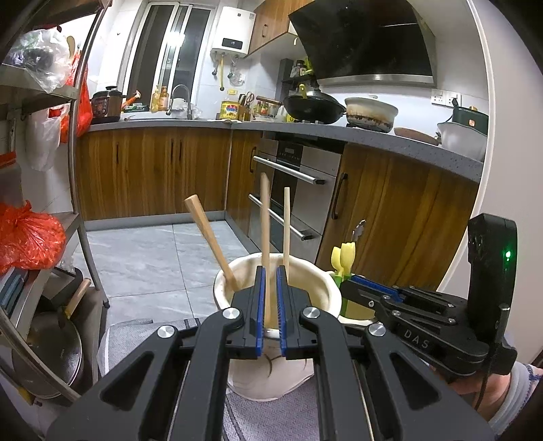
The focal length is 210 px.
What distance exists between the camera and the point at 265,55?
1.474 m

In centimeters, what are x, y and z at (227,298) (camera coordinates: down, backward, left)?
(4.8, -12.5, 2.6)

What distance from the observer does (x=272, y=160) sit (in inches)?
38.17

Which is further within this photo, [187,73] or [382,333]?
[187,73]

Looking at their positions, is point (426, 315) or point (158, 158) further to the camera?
point (158, 158)

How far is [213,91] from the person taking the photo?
166.5 centimetres

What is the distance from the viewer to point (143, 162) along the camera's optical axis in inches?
47.16

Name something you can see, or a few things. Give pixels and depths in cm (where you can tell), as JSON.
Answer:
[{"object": "wooden chopstick", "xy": [265, 217]}, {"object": "cream vase", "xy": [319, 288], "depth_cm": 14.6}, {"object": "oven", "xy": [292, 190]}]

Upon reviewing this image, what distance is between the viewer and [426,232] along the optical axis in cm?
38.3

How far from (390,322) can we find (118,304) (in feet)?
3.398

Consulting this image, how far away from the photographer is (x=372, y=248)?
529 mm

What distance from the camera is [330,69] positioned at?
1081 mm

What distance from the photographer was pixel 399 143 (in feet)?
1.301

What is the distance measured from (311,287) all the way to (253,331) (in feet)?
0.295

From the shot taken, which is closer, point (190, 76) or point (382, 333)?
point (382, 333)

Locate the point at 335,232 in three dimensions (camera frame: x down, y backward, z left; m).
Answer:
(0.030, -0.657, -0.214)

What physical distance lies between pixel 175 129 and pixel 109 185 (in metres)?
0.605

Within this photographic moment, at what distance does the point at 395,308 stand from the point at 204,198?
1551 mm
